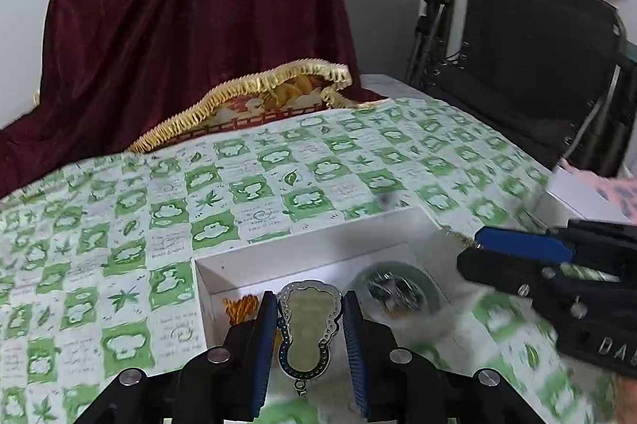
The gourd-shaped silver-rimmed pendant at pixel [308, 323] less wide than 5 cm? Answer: Yes
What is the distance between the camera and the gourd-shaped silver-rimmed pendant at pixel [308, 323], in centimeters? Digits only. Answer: 12.0
